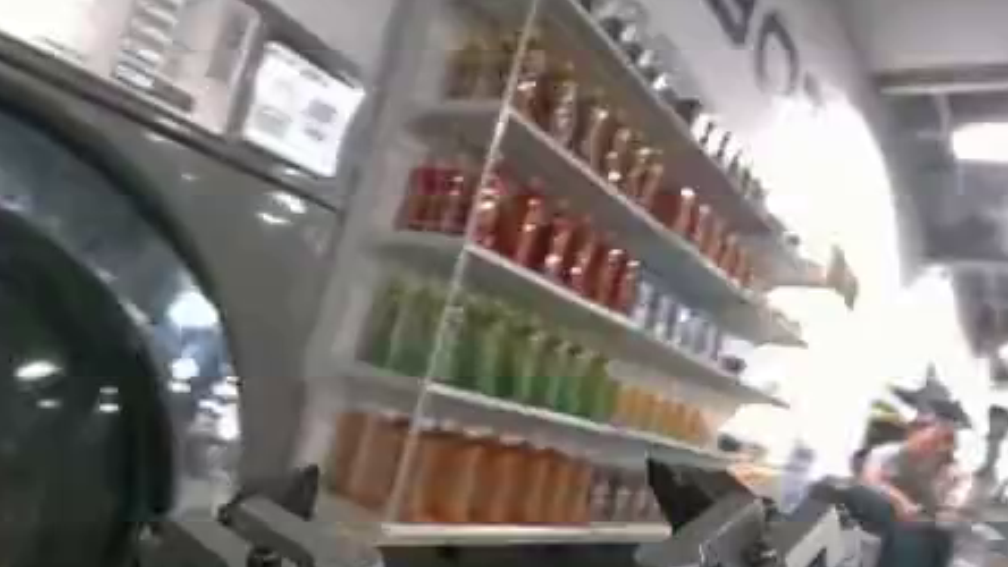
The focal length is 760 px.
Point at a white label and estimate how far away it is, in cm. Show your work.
Position in the image: (305, 100)
Edge pixels: (282, 158), (316, 67)
Size in the image = sqrt((316 - 282)**2 + (158 - 67)**2) = 97 px
True size ~ 8.7 cm
Depth = focal length * true size / size in the image = 760 * 8.7 / 97 = 68.2 cm
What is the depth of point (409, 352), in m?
1.770
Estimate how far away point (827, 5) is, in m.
4.312
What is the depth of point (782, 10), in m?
3.775
